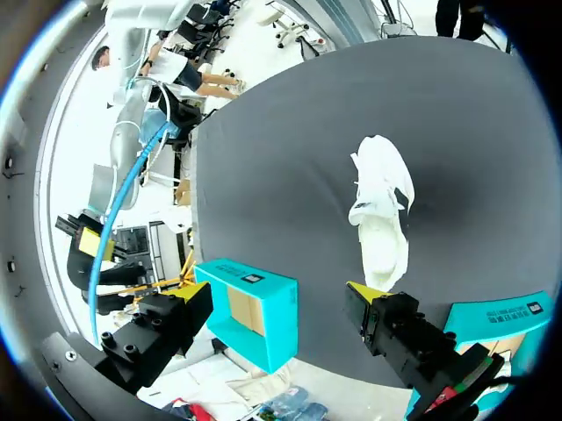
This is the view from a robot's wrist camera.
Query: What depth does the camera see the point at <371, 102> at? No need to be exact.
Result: 33 cm
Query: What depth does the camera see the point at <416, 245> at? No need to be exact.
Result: 30 cm
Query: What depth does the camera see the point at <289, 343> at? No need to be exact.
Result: 47 cm
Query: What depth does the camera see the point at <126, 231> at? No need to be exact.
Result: 182 cm
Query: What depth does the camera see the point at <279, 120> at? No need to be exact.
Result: 50 cm
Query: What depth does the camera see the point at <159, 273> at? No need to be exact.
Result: 254 cm
